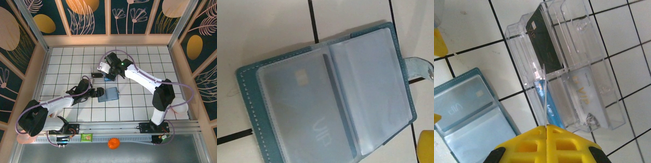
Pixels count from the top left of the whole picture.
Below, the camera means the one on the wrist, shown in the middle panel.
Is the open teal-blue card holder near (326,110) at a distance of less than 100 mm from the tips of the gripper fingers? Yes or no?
yes

